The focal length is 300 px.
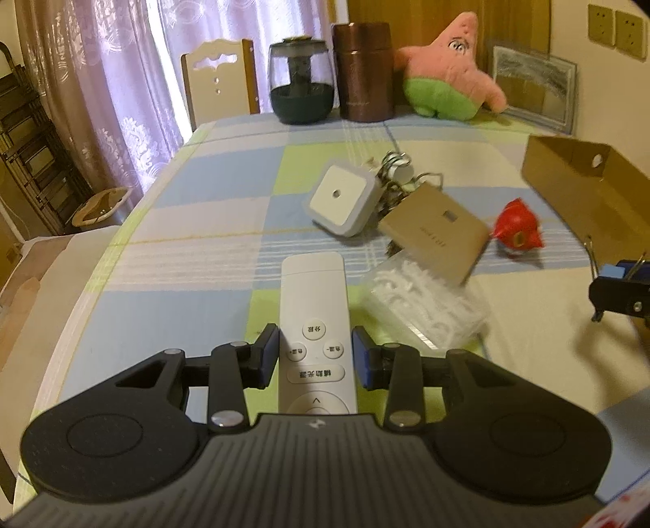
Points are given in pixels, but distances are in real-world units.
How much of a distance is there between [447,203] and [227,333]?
0.759 ft

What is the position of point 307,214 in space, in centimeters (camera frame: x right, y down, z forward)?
(-0.8, -4.4, 30.1)

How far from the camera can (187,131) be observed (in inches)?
53.15

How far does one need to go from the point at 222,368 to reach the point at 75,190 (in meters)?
2.249

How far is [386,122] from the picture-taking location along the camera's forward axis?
1.665 ft

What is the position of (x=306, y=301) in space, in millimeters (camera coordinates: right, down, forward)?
(-5, 23, 162)

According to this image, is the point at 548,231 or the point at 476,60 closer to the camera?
the point at 548,231

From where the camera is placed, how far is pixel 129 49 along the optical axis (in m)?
1.038

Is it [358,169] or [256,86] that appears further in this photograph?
[256,86]

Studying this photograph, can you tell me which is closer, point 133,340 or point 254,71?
point 133,340

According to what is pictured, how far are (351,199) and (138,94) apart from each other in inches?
62.30

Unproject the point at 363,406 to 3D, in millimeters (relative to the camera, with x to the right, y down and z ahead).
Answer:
(28, 89, 164)

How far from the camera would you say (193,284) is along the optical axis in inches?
10.33

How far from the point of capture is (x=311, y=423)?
0.060 meters

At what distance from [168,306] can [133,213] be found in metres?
0.207

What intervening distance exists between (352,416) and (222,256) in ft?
0.813

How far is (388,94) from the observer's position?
0.493 m

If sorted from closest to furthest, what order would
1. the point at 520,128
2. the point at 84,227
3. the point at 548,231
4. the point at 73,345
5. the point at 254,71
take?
the point at 73,345, the point at 548,231, the point at 520,128, the point at 254,71, the point at 84,227

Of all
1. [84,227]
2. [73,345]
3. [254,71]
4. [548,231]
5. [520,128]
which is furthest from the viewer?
[84,227]

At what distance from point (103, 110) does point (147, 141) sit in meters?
0.352

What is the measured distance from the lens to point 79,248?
2.584 feet

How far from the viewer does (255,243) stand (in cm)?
29.5

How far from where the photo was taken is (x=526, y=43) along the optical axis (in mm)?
435
